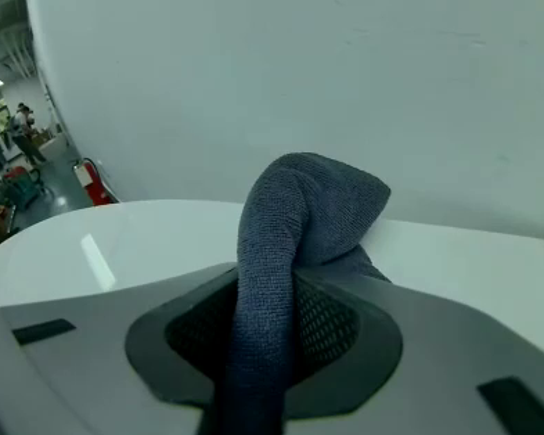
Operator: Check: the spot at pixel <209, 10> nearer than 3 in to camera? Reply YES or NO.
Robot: NO
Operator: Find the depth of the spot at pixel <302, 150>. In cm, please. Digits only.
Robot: 15.9
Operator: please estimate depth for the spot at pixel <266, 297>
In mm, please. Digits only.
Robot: 95
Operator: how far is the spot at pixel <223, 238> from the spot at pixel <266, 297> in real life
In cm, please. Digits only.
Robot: 6.6
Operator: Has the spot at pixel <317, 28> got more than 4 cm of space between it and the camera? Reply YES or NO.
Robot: YES
